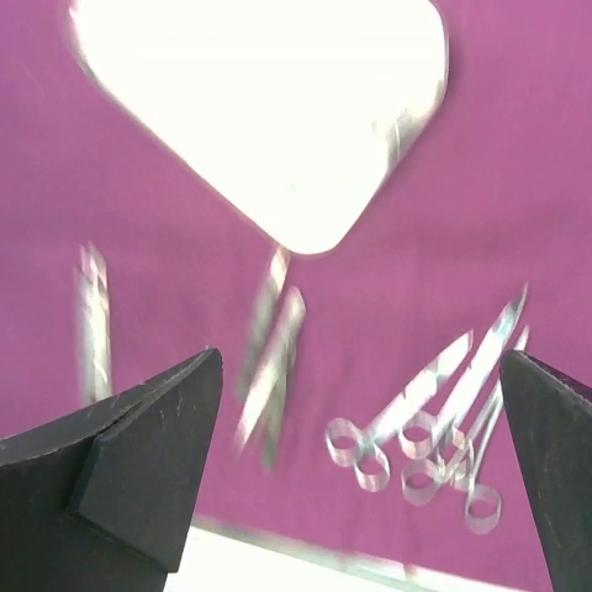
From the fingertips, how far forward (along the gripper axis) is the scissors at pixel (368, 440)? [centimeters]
Roughly 6.7 cm
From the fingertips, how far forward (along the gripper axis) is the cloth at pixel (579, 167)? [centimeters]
Roughly 15.9 cm
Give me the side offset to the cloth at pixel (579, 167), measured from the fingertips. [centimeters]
Right: 12.5 cm
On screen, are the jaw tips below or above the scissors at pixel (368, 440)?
Above
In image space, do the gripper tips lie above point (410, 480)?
Yes
